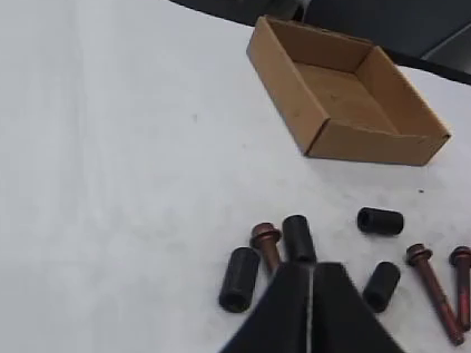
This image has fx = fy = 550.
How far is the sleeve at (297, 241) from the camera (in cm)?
34.1
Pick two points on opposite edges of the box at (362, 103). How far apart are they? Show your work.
Physical span ≈ 17.6 cm
Edges: (261, 80), (442, 122)
Apparent span = √((442 − 261)² + (122 − 80)²) = 186 px
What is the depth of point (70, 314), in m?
0.250
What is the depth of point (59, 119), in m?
0.341
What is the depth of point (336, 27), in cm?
120.4
